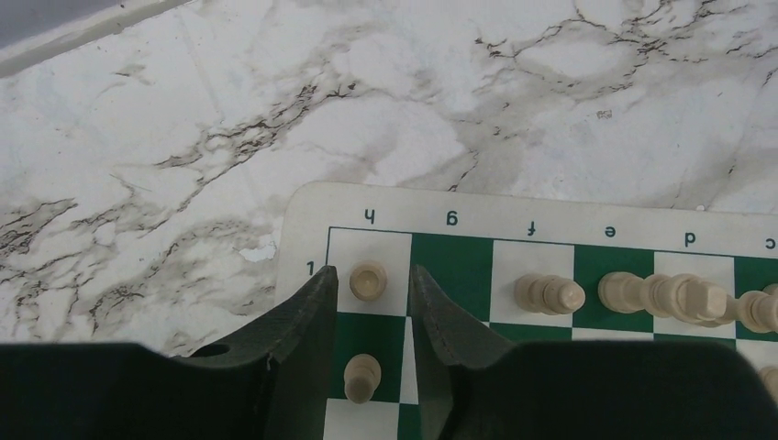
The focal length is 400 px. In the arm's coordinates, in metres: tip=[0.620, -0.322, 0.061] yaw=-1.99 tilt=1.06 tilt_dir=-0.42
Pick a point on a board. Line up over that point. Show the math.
Board: at (482, 238)
Going straight down, the gripper lands at: (374, 278)
Gap right in the picture ~ 0.048 m
Gap up in the picture ~ 0.018 m
Picture right, in the arm's axes = (cos(yaw), sin(yaw)) = (cos(-1.99), sin(-1.99)) = (-0.407, -0.913)
Picture up, in the arm's axes = (-sin(yaw), cos(yaw)) = (0.913, -0.407)
Move = gap right * picture right + gap up * picture up = 0.048 * (-0.407, -0.913) + 0.018 * (0.913, -0.407) = (-0.003, -0.051) m
Goal = tip + move = (0.620, -0.322) + (-0.003, -0.051) = (0.617, -0.373) m
Distance to move = sqrt((-0.003)**2 + (-0.051)**2) = 0.051 m
Lined up before the move (within 0.02 m)? 0.051 >= 0.02, so no
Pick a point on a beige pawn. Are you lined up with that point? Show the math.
Beige pawn: at (363, 368)
Going straight down, the gripper lands at: (374, 278)
Gap right in the picture ~ -0.004 m
Gap up in the picture ~ -0.037 m
Picture right, in the arm's axes = (cos(yaw), sin(yaw)) = (cos(-1.99), sin(-1.99)) = (-0.407, -0.913)
Picture up, in the arm's axes = (-sin(yaw), cos(yaw)) = (0.913, -0.407)
Move = gap right * picture right + gap up * picture up = -0.004 * (-0.407, -0.913) + (-0.037) * (0.913, -0.407) = (-0.032, 0.019) m
Goal = tip + move = (0.620, -0.322) + (-0.032, 0.019) = (0.588, -0.303) m
Distance to move = sqrt((-0.032)**2 + 0.019**2) = 0.037 m
Lined up (within 0.02 m)? 0.037 >= 0.02, so no
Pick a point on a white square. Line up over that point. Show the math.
White square: at (358, 247)
Going straight down, the gripper lands at: (374, 278)
Gap right in the picture ~ -0.008 m
Gap up in the picture ~ 0.014 m
Picture right, in the arm's axes = (cos(yaw), sin(yaw)) = (cos(-1.99), sin(-1.99)) = (-0.407, -0.913)
Picture up, in the arm's axes = (-sin(yaw), cos(yaw)) = (0.913, -0.407)
Move = gap right * picture right + gap up * picture up = -0.008 * (-0.407, -0.913) + 0.014 * (0.913, -0.407) = (0.016, 0.002) m
Goal = tip + move = (0.620, -0.322) + (0.016, 0.002) = (0.636, -0.320) m
Distance to move = sqrt(0.016**2 + 0.002**2) = 0.016 m
Lined up before the move (within 0.02 m)? 0.016 < 0.02, so yes
